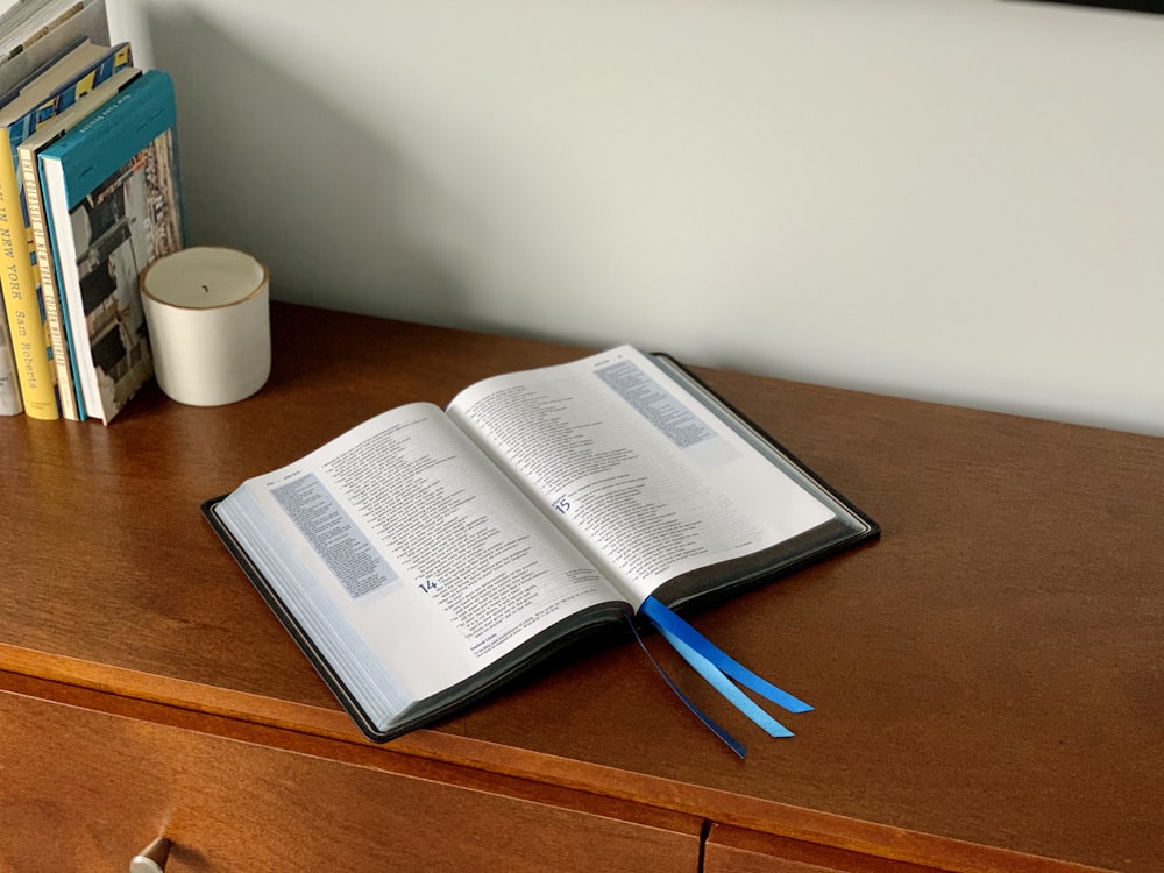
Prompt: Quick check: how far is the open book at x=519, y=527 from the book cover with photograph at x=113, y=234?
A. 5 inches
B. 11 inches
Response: B.

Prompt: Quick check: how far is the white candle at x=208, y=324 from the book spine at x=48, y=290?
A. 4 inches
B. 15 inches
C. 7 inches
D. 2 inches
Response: A.

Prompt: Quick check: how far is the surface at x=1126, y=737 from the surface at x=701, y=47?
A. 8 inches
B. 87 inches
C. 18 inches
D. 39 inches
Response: C.

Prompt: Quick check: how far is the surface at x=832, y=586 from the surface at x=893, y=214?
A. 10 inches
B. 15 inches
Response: A.

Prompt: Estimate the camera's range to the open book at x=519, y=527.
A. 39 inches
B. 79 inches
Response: A.

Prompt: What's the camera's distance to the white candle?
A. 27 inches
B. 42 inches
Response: B.

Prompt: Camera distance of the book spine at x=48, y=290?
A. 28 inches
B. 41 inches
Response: B.

